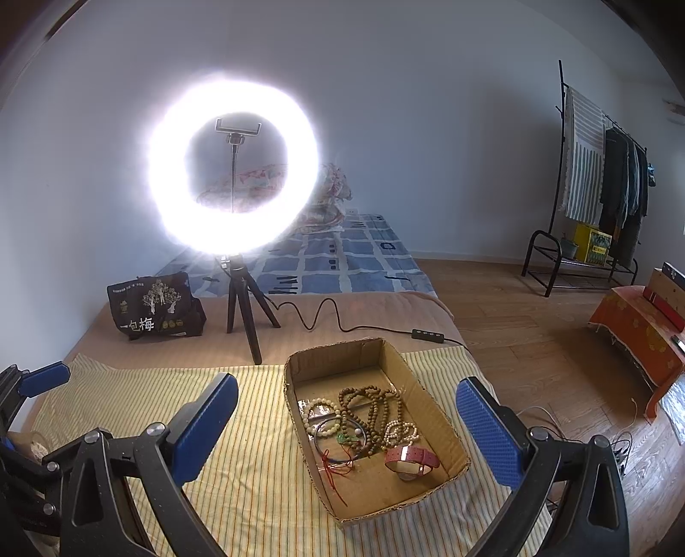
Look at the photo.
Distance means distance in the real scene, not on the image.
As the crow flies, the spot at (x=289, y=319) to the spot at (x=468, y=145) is 1614 mm.
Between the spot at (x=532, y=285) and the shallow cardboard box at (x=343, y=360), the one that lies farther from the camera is the spot at (x=532, y=285).
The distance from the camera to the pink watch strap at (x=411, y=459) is 245 mm.
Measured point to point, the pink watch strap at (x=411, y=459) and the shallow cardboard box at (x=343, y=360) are 211 mm apart.
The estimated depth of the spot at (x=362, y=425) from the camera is 340 mm.
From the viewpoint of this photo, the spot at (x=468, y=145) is 1382 mm away.
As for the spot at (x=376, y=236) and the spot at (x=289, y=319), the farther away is the spot at (x=376, y=236).
